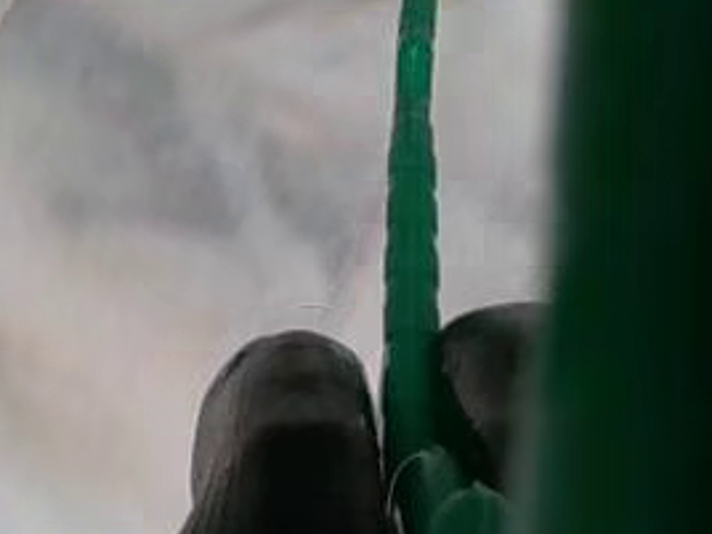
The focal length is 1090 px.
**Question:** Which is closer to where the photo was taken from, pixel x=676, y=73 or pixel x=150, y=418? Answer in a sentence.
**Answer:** Comparing how far pixel x=676, y=73 and pixel x=150, y=418 are from the camera, the nearer is pixel x=676, y=73.

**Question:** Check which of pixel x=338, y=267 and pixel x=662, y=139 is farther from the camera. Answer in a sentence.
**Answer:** Comparing pixel x=338, y=267 with pixel x=662, y=139, the object at greater depth is pixel x=338, y=267.

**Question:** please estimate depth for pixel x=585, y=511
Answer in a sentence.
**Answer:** Pixel x=585, y=511 lies at roughly 8.4 cm from the camera.

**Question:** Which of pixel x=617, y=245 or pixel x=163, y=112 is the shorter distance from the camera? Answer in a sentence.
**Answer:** Pixel x=617, y=245 and pixel x=163, y=112 differ in depth, and the closer of them is pixel x=617, y=245.

